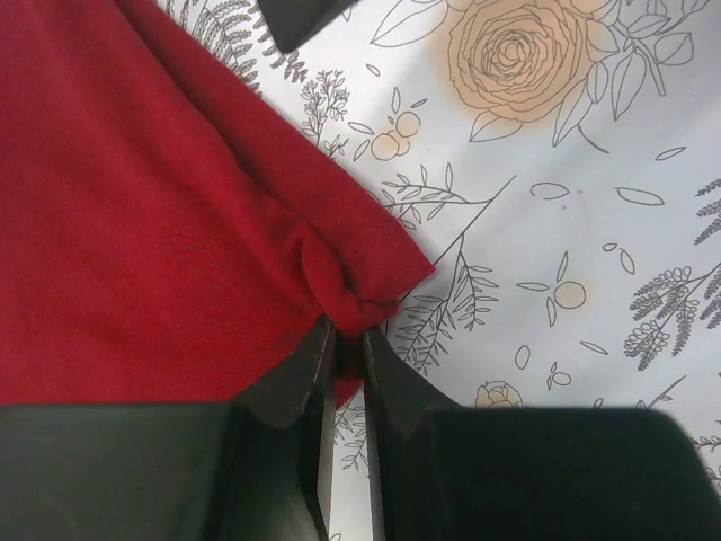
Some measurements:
i need the depth for pixel (122, 99)
Answer:
0.15 m
What is the distance between the camera and pixel (281, 191)?
Answer:
0.15 m
how far behind pixel (673, 401), depth-wise, is pixel (130, 280)?
Answer:
0.03 m
What is the distance between the camera and pixel (279, 216)?
Answer:
0.14 m
Taking depth into account, what's the distance between pixel (122, 99) and pixel (673, 401)?
Answer:
0.21 m
i need the depth for pixel (95, 61)
Answer:
0.15 m
Please give distance of pixel (279, 216) from pixel (130, 280).
Answer:
0.07 m
